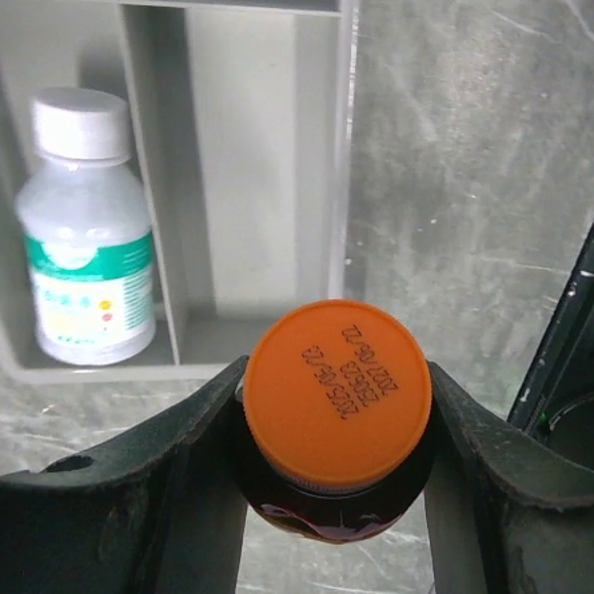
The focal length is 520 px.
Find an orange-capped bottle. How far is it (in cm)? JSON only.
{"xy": [337, 385], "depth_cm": 10.5}
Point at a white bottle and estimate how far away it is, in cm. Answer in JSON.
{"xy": [83, 238], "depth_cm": 18.1}
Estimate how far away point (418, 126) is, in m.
0.219
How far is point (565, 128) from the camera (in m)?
0.228
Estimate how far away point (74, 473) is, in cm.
7.2
